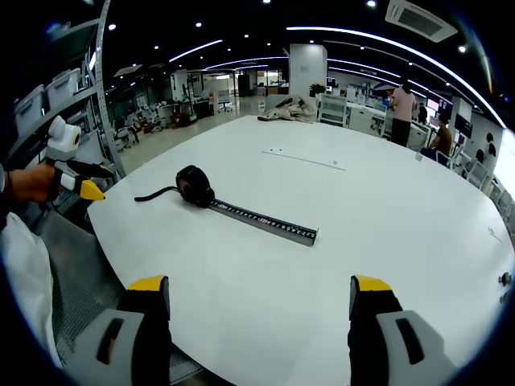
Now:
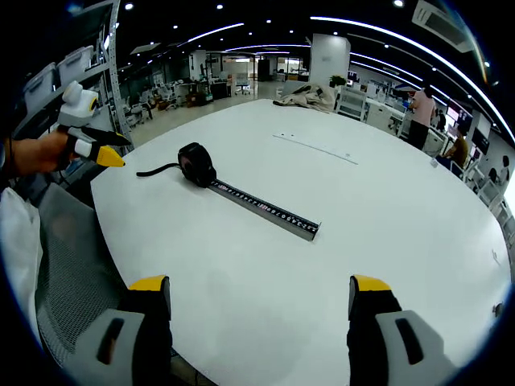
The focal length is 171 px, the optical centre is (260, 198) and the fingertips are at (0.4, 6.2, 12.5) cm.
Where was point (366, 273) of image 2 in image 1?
[366, 273]
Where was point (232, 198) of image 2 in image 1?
[233, 215]
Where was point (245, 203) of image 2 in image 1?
[245, 218]
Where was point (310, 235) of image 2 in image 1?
[310, 241]
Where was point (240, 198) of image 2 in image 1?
[240, 214]
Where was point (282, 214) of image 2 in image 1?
[282, 225]
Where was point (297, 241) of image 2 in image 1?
[297, 248]
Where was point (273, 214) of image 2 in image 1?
[274, 226]
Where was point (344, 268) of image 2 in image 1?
[345, 269]
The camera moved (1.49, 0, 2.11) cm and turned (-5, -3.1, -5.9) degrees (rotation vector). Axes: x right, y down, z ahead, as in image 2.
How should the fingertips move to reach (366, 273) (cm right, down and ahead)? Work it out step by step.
Match in image 1: (366, 273)
Lens distortion: too large to triangulate
Estimated depth ≈ 21.5 cm
Right of the camera ≈ 16.9 cm
Down from the camera ≈ 11.9 cm
From the fingertips = (right, down, depth) − fingertips = (16.9, 11.9, 21.5) − (0.4, 6.2, 12.5) = (16.5, 5.7, 9.0) cm
Between the fingers? no
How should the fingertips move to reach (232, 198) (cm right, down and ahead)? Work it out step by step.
Match in image 1: (233, 215)
Lens distortion: too large to triangulate
Estimated depth ≈ 32.5 cm
Right of the camera ≈ -5.2 cm
Down from the camera ≈ -0.1 cm
From the fingertips = (right, down, depth) − fingertips = (-5.2, -0.1, 32.5) − (0.4, 6.2, 12.5) = (-5.6, -6.3, 20.0) cm
Between the fingers? no
